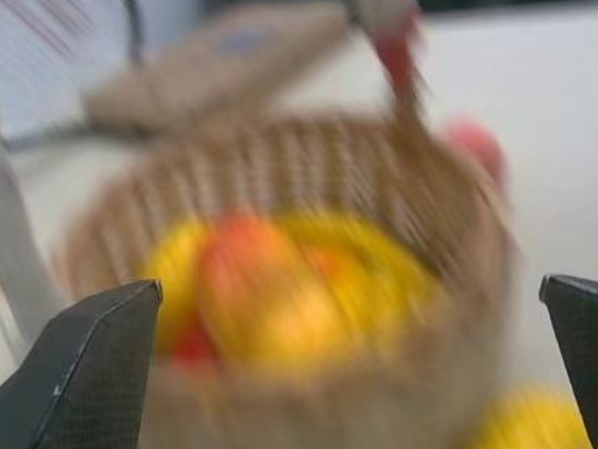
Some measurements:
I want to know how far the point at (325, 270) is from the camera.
26.4 cm

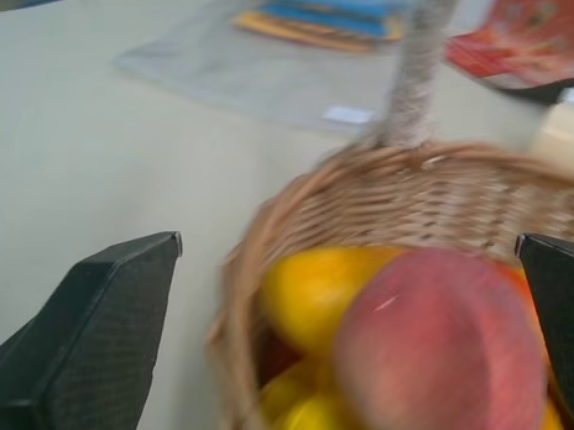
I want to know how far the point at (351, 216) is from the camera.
24.0 cm

